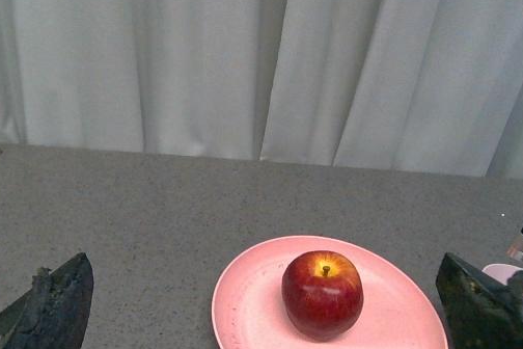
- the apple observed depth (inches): 14.8
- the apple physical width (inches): 2.9
